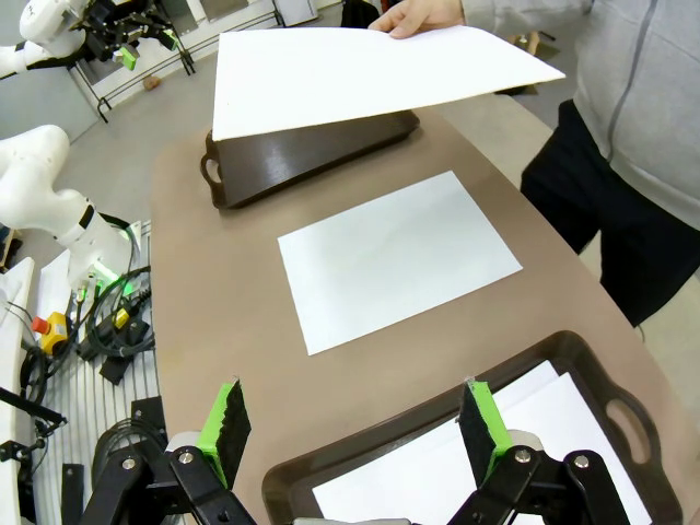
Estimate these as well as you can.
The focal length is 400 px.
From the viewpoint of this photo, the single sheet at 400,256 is 54 cm away.
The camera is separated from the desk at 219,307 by 56 cm.
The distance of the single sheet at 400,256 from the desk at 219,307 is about 27 cm.
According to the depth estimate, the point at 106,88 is 345 cm from the camera.
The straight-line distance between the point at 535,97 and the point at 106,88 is 423 cm.
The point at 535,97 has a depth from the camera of 205 cm.
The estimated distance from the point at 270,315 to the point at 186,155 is 51 cm.
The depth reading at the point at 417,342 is 46 cm.
